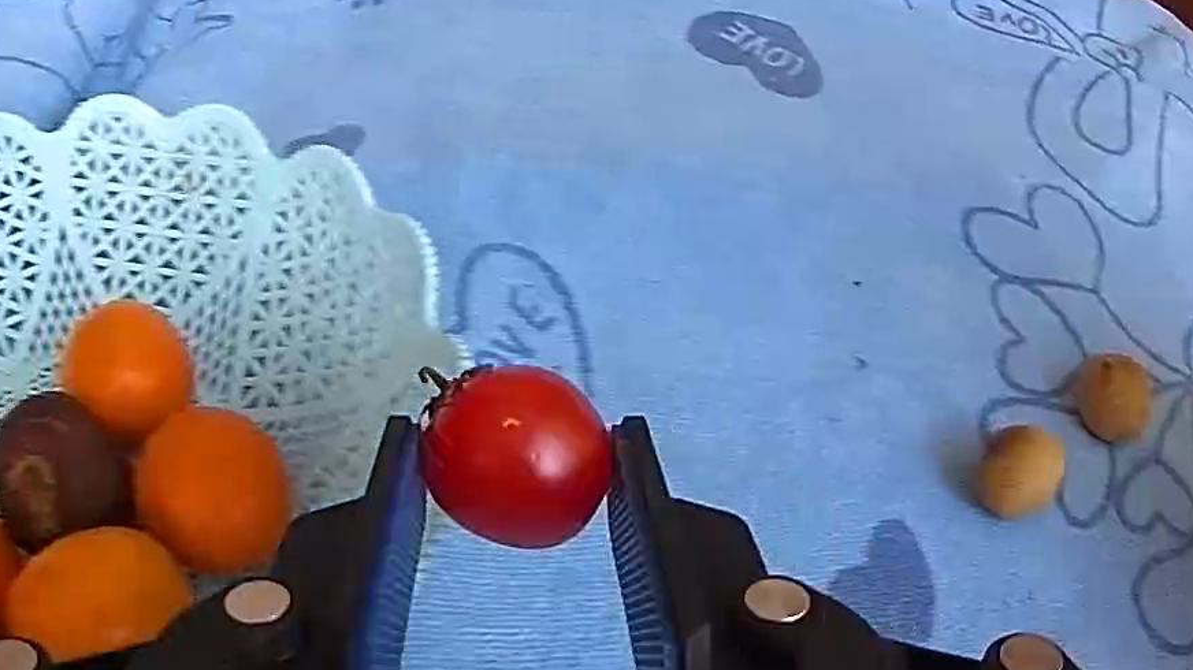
(1) To drag the dark fruit @ column 58, row 476 away from the small red fruit @ column 515, row 451, should I pull it leftward in the picture? Format: JSON
Solution: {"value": "yes"}
(2) In which direction, rightward or leftward from the camera, would a sideways sweep of the dark fruit @ column 58, row 476 bring it into contact with the small red fruit @ column 515, row 451? Format: JSON
Solution: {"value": "rightward"}
(3) Would the lens need a longer focus distance for the small red fruit @ column 515, row 451 than for the dark fruit @ column 58, row 476? Format: JSON
Solution: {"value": "no"}
